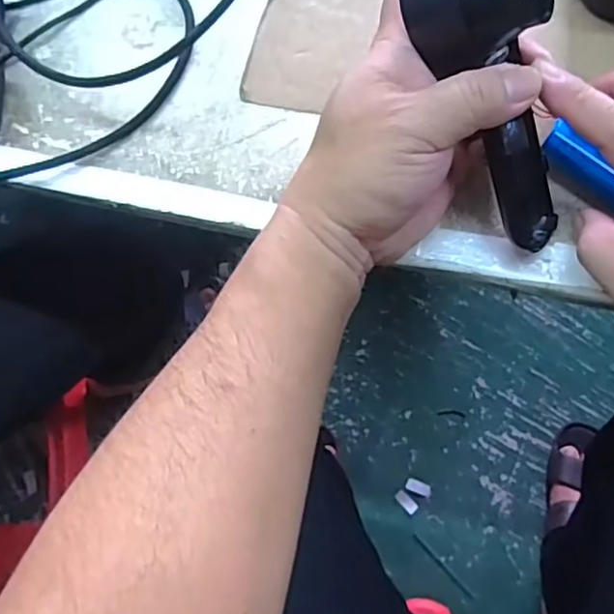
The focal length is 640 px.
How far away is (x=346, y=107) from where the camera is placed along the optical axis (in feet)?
0.877

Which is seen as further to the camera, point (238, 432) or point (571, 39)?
point (571, 39)

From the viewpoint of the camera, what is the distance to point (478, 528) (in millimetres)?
962

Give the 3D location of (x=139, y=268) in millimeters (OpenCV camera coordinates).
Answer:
(-157, -41, 649)

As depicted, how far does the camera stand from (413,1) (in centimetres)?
26.4

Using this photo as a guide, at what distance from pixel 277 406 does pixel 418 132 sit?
0.411 feet

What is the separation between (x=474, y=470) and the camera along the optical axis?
3.236 ft

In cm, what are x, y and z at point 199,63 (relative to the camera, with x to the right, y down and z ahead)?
(-6.1, -14.6, 37.8)

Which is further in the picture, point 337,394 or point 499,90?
point 337,394

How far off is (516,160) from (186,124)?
0.612 ft

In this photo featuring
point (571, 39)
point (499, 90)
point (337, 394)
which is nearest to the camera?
point (499, 90)

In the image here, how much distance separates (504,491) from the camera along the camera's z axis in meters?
0.972

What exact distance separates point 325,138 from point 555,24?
0.178 metres

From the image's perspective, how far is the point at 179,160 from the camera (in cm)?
36.4

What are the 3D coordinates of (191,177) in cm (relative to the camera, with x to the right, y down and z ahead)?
(-6.1, -7.4, 36.2)

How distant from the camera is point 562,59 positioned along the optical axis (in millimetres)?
344

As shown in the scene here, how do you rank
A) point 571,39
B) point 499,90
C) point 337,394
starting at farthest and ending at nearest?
point 337,394 → point 571,39 → point 499,90

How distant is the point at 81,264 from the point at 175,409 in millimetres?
401

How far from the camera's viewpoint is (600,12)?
0.340m

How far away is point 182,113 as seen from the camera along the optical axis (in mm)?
372

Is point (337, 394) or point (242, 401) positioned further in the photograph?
point (337, 394)

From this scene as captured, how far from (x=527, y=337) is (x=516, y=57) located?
0.791m

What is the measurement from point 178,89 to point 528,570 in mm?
851
